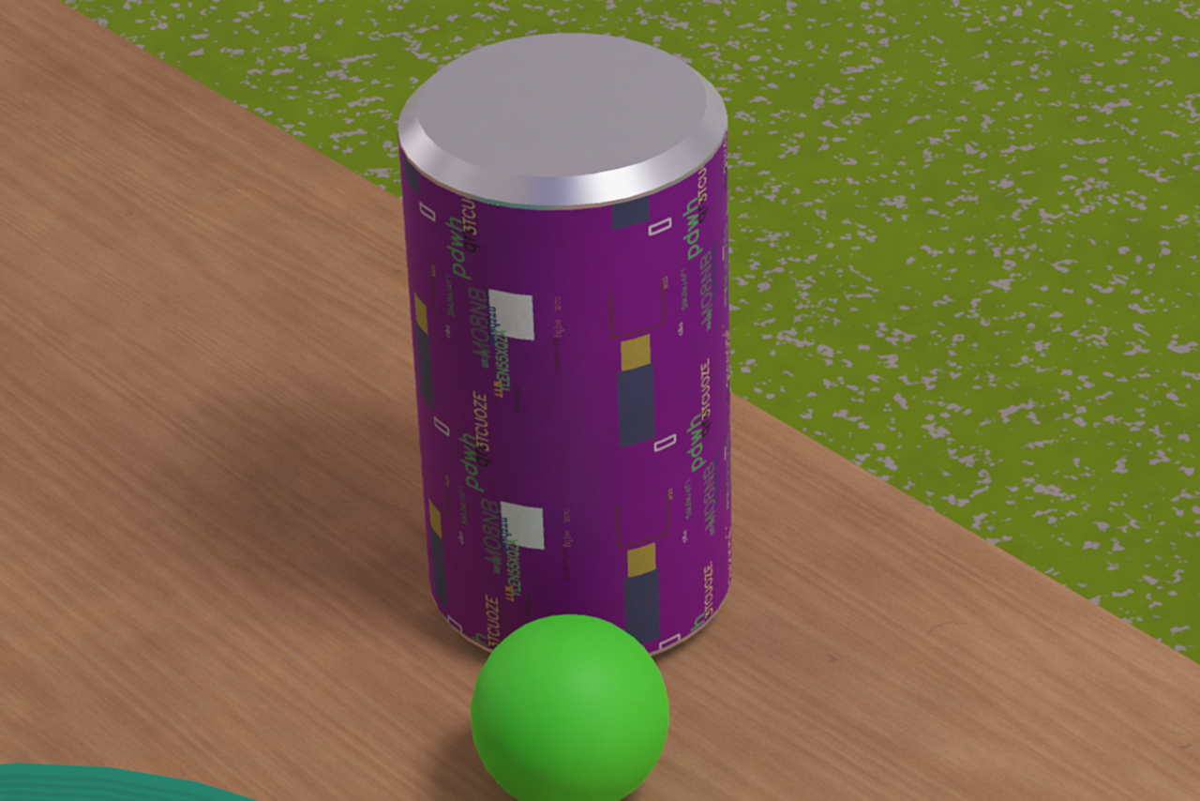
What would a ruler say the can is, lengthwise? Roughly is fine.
Around 5 inches, longest side.
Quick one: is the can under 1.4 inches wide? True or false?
False
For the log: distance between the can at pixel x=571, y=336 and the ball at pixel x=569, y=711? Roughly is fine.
~3 inches
